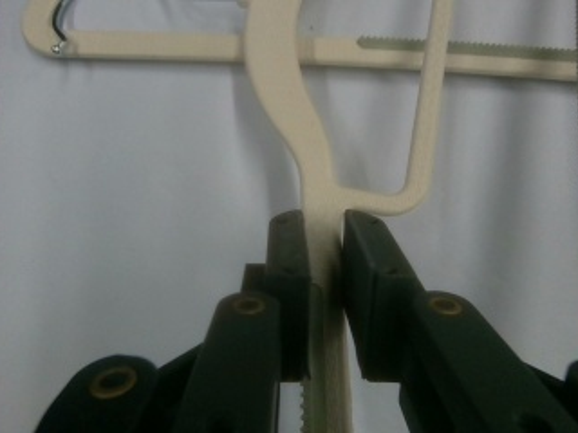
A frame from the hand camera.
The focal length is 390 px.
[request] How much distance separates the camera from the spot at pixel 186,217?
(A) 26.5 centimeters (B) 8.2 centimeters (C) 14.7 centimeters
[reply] (C)
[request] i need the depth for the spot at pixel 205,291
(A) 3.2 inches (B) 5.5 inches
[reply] (B)
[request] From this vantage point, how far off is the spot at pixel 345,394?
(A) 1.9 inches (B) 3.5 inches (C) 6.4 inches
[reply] (B)
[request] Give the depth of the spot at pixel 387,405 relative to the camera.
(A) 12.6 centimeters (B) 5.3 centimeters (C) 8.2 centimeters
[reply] (A)
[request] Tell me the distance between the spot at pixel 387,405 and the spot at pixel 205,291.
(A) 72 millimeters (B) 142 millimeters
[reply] (A)
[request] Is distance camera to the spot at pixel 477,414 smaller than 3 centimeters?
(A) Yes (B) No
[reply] (B)
